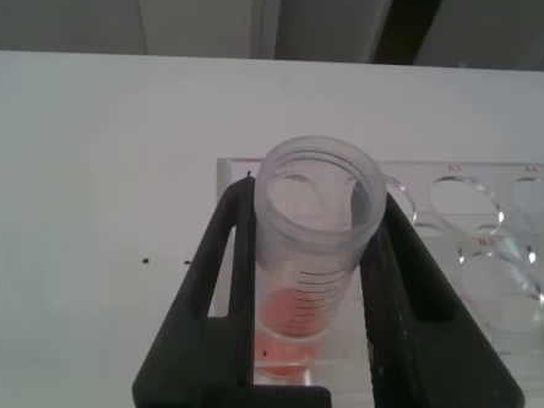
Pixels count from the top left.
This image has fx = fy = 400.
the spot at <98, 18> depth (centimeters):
95.6
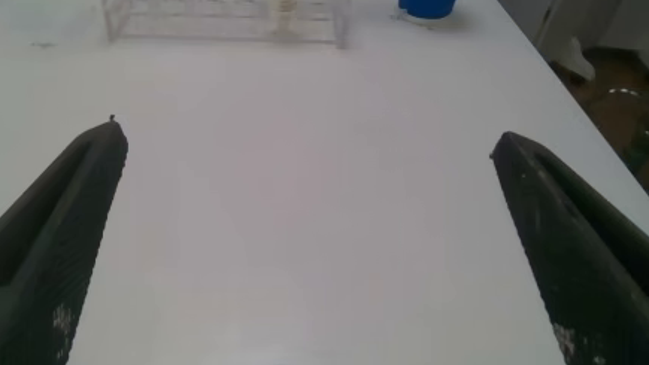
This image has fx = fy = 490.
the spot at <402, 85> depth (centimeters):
44.1
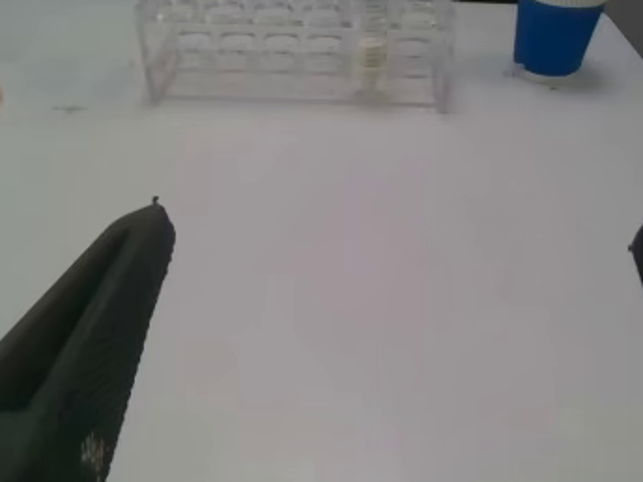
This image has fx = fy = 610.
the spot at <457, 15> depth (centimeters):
63.1
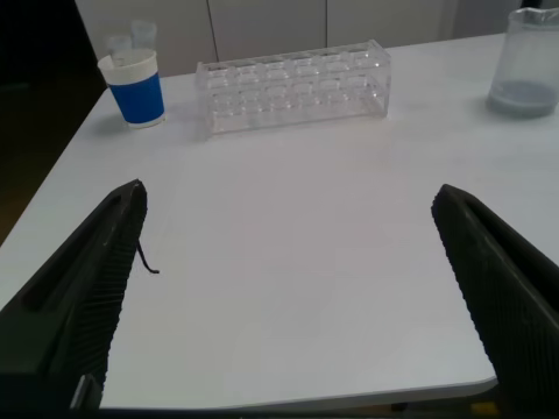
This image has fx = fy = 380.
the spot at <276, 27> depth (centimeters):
131.3
